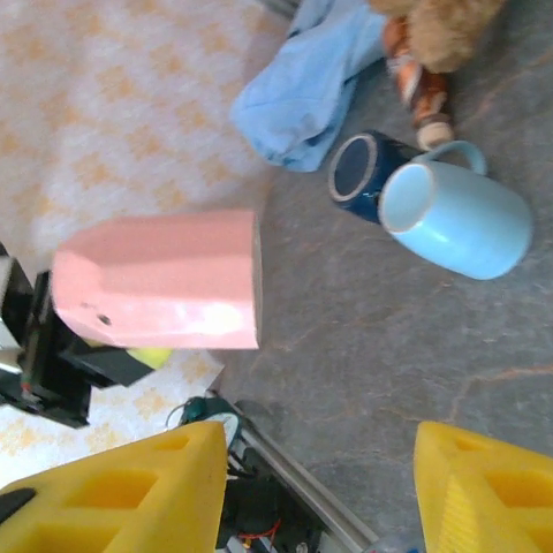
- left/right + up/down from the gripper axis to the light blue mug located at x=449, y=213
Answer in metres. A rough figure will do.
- Right 0.09 m; down 0.03 m.
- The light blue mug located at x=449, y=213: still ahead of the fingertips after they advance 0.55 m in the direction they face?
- No.
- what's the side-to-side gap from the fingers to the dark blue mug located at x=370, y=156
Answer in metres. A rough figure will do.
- Right 0.05 m.
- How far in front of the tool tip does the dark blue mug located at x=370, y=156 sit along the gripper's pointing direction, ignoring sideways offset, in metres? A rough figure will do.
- Roughly 0.36 m.
